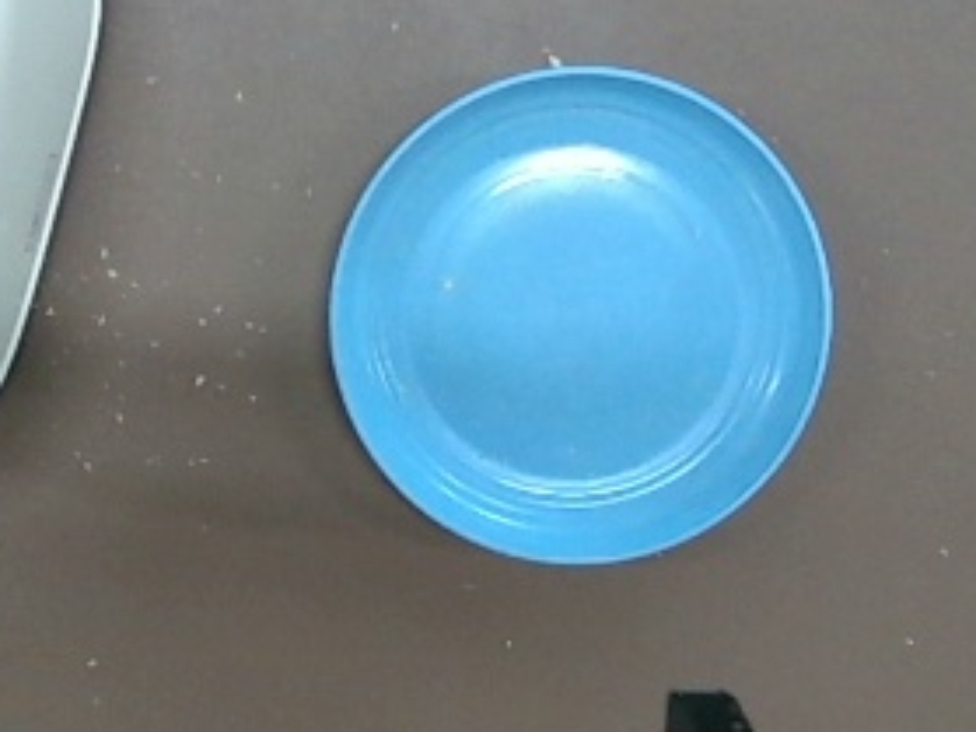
For the blue plate, is its width over 460 mm?
(A) Yes (B) No
B

What's the distance from my viewpoint to the blue plate?
(A) 553 mm (B) 274 mm (C) 1117 mm
A

